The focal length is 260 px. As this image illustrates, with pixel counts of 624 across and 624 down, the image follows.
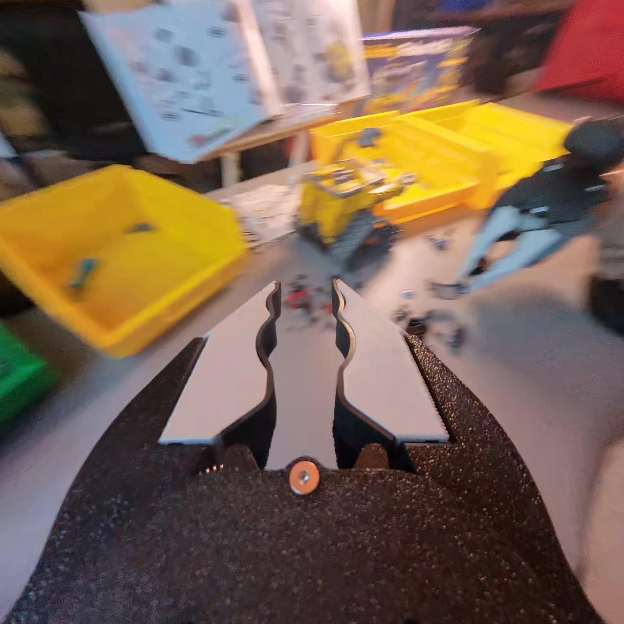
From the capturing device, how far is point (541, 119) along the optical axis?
2.306 feet

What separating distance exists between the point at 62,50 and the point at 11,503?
1925mm

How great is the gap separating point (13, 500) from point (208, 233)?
0.352 meters

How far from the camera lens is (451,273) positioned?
41.1 centimetres

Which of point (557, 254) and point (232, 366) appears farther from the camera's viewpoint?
point (557, 254)

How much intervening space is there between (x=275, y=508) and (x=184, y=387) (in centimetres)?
4.4

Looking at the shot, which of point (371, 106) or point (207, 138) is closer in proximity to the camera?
point (207, 138)

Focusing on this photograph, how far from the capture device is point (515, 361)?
31.2 centimetres

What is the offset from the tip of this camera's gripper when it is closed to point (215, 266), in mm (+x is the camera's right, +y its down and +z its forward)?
(-130, -47, 200)

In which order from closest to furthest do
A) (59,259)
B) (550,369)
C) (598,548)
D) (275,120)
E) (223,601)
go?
(223,601) → (598,548) → (550,369) → (275,120) → (59,259)

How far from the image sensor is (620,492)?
0.690ft

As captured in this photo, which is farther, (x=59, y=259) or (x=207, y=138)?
(x=59, y=259)

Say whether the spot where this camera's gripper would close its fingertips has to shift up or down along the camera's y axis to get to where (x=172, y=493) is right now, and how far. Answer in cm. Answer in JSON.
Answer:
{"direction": "down", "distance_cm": 4.9}

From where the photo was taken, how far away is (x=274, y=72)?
1.194ft

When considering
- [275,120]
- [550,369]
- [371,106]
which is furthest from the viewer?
[371,106]

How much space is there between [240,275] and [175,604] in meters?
0.403

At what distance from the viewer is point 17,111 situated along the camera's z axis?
8.648 ft

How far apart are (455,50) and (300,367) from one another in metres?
0.770

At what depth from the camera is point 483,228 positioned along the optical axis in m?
0.322

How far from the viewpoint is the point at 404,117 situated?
590 mm

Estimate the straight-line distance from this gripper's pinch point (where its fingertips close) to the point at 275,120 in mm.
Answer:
349

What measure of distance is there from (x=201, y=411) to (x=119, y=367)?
12.49 inches

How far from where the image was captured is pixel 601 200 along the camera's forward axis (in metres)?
0.259

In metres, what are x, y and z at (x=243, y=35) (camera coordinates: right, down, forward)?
(-0.082, -0.331, 0.314)

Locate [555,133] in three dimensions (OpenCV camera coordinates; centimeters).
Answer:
(49.0, -36.0, 52.8)

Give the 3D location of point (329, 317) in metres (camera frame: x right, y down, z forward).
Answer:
(0.023, 0.007, 0.360)

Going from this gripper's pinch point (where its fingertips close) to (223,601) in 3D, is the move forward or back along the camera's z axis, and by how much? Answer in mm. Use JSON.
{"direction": "back", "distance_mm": 115}
